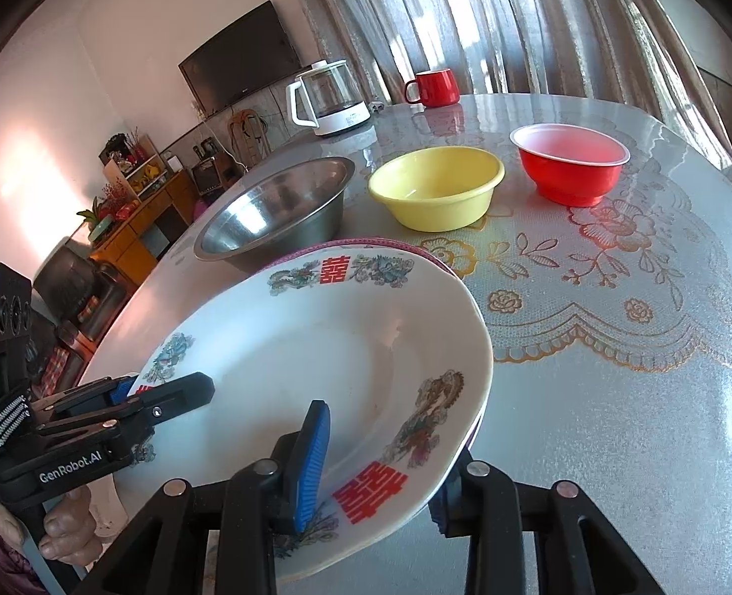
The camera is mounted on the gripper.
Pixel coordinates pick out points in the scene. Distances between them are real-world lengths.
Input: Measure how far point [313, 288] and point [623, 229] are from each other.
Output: 0.249 m
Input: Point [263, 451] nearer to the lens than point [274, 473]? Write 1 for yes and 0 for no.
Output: 0
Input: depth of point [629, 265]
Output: 0.158 m
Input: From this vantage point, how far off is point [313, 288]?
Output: 0.189 m
